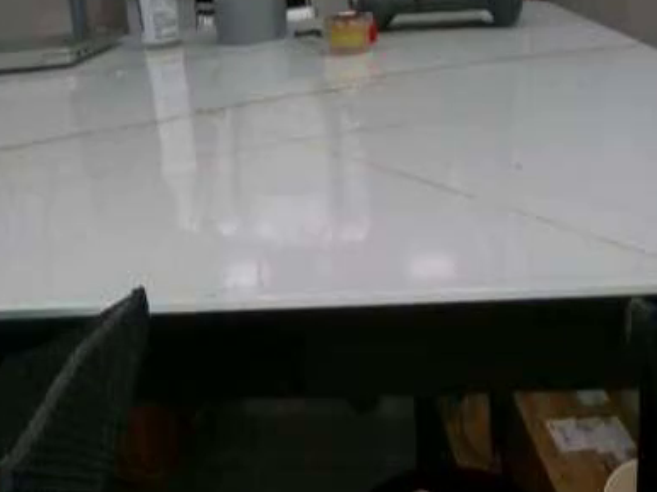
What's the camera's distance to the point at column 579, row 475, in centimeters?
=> Maybe 96.1 cm.
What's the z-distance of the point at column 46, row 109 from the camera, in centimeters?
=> Looks like 55.1 cm.
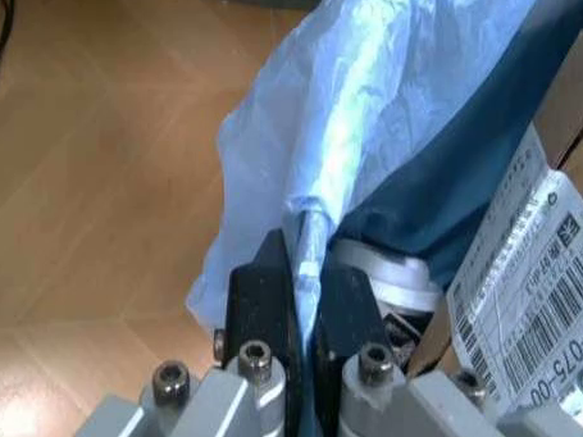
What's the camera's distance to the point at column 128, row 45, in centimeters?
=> Maybe 93.5 cm.
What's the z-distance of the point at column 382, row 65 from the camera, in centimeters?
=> Looks like 10.8 cm.
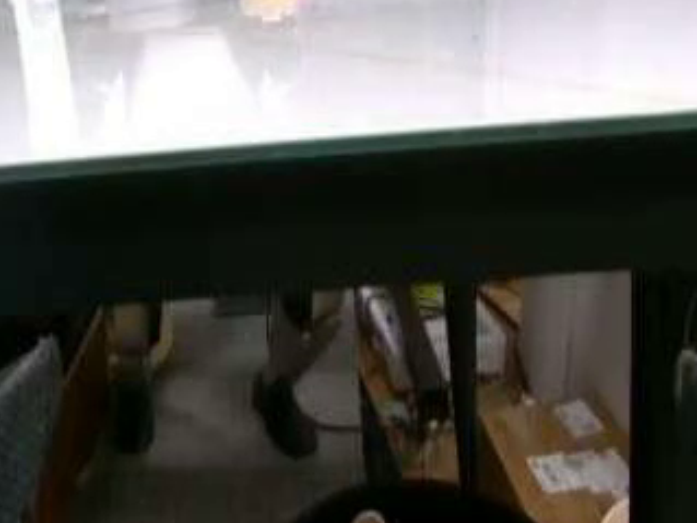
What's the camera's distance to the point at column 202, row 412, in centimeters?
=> Maybe 138.9 cm.
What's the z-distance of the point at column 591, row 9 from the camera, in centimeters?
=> Looks like 40.1 cm.
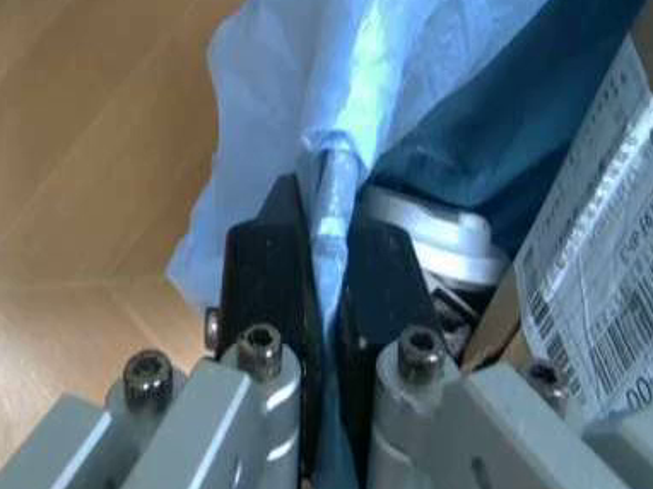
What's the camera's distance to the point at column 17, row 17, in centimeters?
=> Maybe 78.8 cm.
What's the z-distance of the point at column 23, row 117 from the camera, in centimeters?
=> Looks like 77.1 cm.
